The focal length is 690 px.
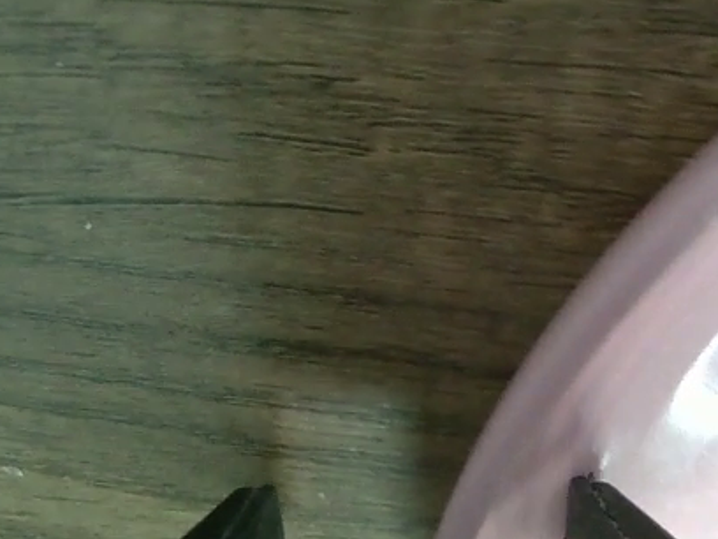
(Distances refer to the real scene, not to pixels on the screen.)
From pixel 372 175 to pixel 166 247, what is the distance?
0.03 m

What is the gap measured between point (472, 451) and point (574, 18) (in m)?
0.06

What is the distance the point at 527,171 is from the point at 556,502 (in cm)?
4.6

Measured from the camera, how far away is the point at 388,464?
3.84 inches

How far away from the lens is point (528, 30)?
7.1 cm

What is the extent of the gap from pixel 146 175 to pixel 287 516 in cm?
5.4

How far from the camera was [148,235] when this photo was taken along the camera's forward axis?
0.09 m

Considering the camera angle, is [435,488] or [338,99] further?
[435,488]

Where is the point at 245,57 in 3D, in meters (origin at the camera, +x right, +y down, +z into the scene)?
(-0.012, -0.022, 0.075)

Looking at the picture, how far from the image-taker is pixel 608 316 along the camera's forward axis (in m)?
0.08

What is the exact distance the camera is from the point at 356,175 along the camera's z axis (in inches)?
3.12

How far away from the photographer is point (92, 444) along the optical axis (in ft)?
0.33

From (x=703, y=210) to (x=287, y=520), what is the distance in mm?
72

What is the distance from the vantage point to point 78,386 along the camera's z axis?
9.5 centimetres

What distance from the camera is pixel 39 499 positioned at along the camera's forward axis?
0.10 metres

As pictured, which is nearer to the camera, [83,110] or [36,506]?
[83,110]

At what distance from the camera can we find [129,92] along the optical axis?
77 millimetres

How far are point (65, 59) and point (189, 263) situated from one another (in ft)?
0.09

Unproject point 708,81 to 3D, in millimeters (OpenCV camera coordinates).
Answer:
(38, -20, 71)

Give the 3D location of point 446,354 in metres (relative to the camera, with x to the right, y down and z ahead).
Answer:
(0.011, 0.011, 0.089)

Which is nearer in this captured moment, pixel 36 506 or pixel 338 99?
pixel 338 99
